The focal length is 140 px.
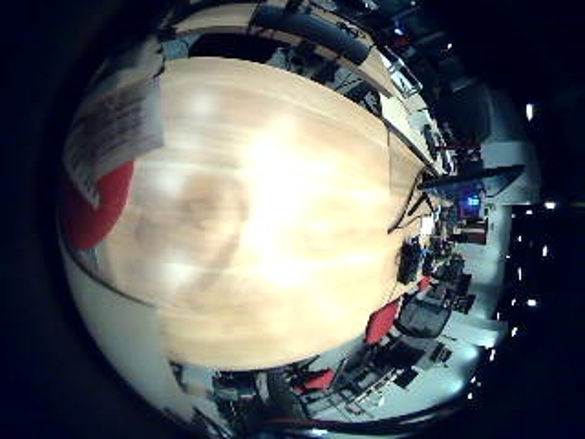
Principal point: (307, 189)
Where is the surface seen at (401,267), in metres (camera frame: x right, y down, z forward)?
(0.417, 0.295, 0.478)

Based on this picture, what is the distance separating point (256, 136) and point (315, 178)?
0.135 m

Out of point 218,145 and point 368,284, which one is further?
point 368,284

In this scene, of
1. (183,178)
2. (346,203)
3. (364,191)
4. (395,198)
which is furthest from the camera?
(395,198)

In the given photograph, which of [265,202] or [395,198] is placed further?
[395,198]

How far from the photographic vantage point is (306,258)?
0.254 meters

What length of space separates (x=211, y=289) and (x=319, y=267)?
0.690 feet

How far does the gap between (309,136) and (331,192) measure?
12.6 centimetres

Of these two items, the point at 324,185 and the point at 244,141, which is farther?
the point at 324,185

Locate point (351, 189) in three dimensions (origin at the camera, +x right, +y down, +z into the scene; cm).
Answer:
(10.8, -2.5, 30.8)

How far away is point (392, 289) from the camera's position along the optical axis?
0.476 metres

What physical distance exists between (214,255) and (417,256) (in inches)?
28.38

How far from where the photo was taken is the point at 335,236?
11.22 inches

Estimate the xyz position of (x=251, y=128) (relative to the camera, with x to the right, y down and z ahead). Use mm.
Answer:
(-95, -125, 214)

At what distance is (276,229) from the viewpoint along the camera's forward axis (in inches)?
9.12

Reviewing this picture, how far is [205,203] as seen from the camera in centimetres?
18.3

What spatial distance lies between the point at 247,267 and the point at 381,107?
704 millimetres

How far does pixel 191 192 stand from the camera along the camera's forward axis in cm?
17.3

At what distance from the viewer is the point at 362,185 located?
12.77 inches

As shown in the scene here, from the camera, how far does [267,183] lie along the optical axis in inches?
8.93

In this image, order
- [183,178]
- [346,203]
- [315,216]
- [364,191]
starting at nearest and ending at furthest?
1. [183,178]
2. [315,216]
3. [346,203]
4. [364,191]

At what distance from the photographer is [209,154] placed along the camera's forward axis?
0.607ft

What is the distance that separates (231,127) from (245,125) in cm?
2.6
